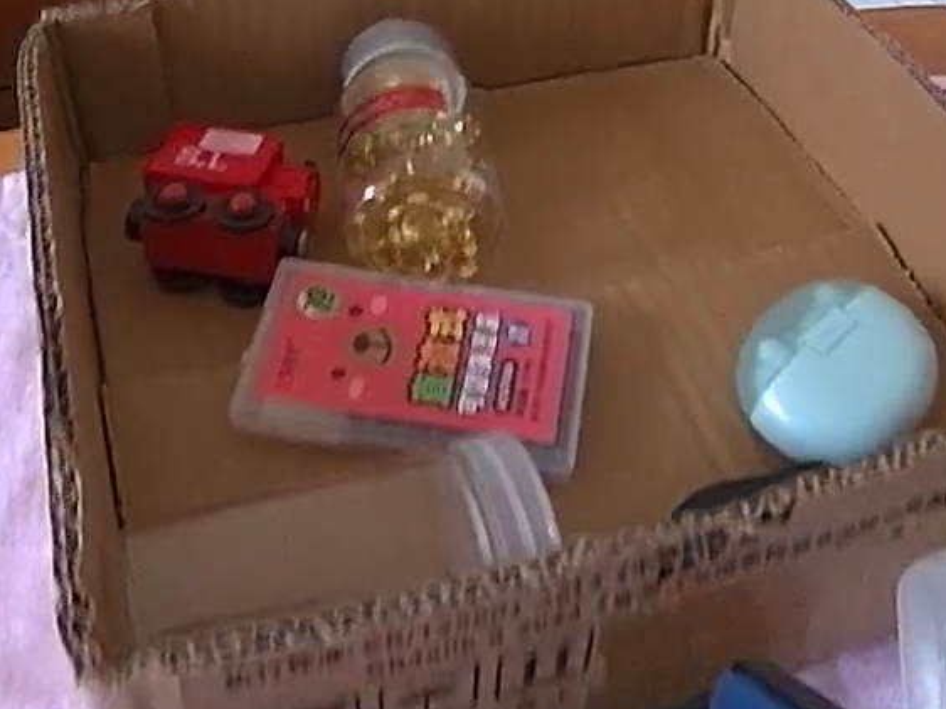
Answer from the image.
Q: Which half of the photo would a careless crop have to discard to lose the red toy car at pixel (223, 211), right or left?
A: Left
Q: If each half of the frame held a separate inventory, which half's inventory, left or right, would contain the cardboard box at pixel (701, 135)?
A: Right
